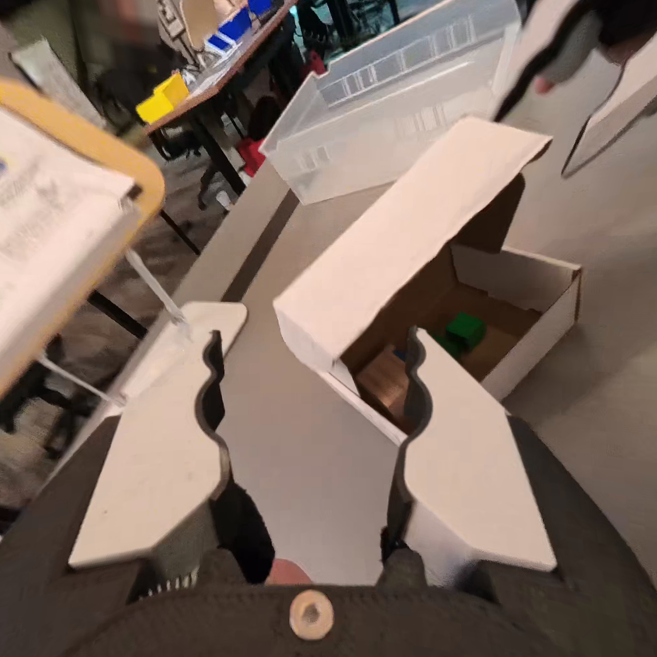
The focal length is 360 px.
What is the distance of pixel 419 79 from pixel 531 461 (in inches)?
25.13

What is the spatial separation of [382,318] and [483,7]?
462mm

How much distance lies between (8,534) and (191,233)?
10.558 ft

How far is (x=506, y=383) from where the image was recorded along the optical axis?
0.801ft

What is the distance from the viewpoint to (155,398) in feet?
0.301

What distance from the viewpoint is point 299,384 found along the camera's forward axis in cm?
35.4

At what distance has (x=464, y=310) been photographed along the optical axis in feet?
1.036

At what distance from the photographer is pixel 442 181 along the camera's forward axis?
0.644ft

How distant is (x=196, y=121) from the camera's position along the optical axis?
231.6 cm

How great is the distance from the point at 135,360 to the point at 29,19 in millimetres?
7545

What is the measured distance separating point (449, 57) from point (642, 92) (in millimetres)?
435

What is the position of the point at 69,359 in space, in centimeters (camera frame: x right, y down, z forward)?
(-197.4, 27.1, 263.4)

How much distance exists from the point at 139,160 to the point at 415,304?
1.139ft

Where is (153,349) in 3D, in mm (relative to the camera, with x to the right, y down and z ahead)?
(-264, 38, 527)

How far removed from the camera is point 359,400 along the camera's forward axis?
0.248m

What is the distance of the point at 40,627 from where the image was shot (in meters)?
0.045

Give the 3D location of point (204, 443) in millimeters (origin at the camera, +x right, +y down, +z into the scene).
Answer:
(-28, 27, 77)

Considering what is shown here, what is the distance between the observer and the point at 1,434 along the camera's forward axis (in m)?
2.413
